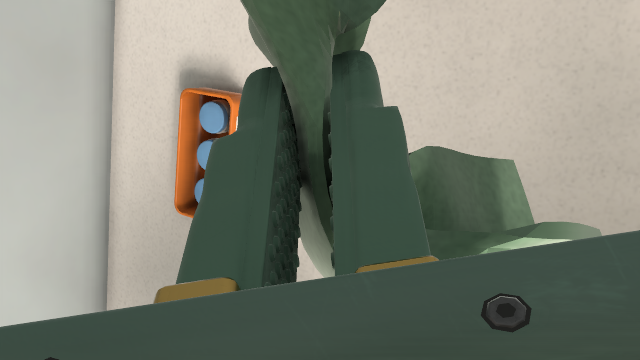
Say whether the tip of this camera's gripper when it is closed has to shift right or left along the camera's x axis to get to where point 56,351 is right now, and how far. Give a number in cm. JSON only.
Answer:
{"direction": "left", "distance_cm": 2.9}

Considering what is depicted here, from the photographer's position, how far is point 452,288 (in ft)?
0.206

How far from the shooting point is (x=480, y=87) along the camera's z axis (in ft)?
1.693

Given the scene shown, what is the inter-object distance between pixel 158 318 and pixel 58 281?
71.0 cm

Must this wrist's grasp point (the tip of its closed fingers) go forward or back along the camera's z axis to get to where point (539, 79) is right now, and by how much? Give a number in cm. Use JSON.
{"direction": "forward", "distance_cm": 34.2}

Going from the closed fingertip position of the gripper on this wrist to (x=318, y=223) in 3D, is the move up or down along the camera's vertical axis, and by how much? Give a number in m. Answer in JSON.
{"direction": "down", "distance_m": 0.032}

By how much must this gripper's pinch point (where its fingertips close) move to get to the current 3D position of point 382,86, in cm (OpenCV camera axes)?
(6.0, -6.6, 40.6)

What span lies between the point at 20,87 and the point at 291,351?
637 millimetres

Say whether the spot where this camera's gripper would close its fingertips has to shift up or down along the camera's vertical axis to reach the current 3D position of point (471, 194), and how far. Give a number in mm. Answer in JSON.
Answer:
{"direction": "down", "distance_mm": 26}

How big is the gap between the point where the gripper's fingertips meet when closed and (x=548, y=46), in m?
0.393

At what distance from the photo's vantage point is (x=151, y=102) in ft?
2.275

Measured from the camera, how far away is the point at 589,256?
0.062 meters

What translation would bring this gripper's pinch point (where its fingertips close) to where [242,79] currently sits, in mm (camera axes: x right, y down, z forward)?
(-81, -85, 478)

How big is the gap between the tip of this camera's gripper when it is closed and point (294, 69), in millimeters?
24

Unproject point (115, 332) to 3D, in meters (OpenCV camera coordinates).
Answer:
(-0.024, 0.018, 0.068)

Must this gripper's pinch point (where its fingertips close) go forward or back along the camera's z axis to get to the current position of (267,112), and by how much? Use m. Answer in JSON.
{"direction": "back", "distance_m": 0.023}

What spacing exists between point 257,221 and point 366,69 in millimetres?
51

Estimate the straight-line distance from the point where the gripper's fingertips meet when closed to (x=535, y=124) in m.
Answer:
0.395

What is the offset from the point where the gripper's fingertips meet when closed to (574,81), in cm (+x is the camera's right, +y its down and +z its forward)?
(20.8, -5.8, 32.9)

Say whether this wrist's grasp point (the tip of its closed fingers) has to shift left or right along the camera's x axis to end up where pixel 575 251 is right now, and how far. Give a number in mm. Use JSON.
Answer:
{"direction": "right", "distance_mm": 28}
